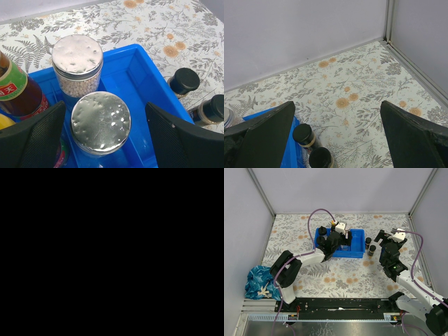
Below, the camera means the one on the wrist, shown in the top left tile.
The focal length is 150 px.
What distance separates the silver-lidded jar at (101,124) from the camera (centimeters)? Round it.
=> 13 cm from the camera.
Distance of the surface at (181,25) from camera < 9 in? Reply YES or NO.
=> NO
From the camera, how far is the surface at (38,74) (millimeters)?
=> It's about 225 mm away.
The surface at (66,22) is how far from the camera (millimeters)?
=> It's 399 mm away.
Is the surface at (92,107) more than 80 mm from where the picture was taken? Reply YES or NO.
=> YES
